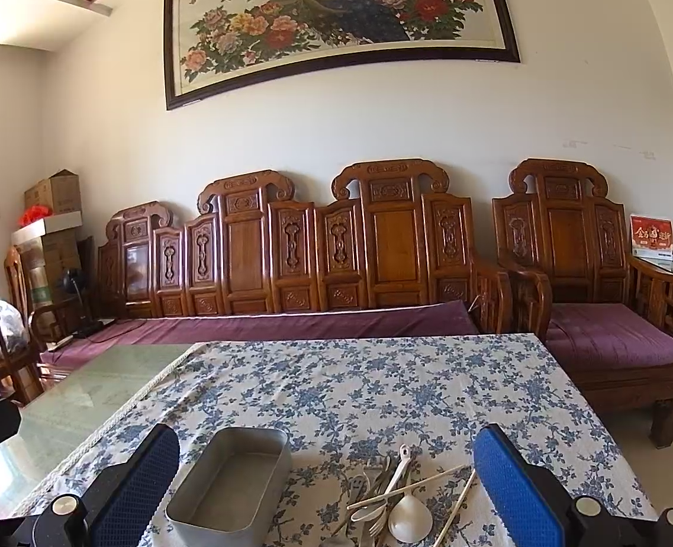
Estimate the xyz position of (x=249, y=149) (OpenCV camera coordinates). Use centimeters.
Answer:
(-42.6, -63.2, 172.5)

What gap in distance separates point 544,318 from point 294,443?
80.0 cm

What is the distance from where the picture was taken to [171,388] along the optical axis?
776mm

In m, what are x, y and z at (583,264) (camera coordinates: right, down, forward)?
(1.125, -0.084, 1.391)

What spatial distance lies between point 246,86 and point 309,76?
0.326 metres

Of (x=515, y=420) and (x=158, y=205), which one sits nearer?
(x=515, y=420)

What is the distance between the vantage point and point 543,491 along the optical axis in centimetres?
6.9

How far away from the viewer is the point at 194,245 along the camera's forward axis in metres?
1.803

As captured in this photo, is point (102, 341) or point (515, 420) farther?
point (102, 341)

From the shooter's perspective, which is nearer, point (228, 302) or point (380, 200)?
point (380, 200)

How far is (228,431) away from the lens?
0.523 meters

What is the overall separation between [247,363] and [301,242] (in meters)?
0.879

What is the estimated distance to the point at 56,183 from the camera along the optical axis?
177.2 centimetres

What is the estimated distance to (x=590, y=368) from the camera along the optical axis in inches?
34.59

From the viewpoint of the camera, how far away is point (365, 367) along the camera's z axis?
810mm

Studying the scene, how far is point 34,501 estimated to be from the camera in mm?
366

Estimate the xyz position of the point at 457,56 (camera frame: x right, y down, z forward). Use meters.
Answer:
(0.564, -1.042, 1.433)

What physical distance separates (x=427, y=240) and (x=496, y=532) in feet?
4.352

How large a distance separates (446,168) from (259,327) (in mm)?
1085

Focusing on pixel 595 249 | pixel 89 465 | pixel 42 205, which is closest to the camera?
pixel 89 465

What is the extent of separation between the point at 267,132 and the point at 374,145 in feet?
1.722

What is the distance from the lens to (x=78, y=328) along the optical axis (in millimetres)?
1678

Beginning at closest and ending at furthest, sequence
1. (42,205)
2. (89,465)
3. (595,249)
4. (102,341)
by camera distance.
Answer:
(89,465), (595,249), (102,341), (42,205)
